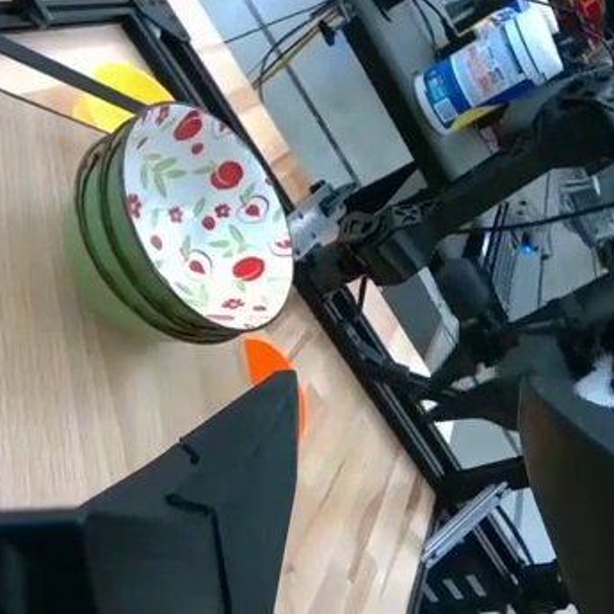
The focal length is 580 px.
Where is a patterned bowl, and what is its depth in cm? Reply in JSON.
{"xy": [194, 214], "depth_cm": 33.0}
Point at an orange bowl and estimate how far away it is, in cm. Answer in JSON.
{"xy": [271, 356], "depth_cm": 65.5}
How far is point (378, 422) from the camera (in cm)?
78.6
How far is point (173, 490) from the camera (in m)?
0.063
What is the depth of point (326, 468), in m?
0.661
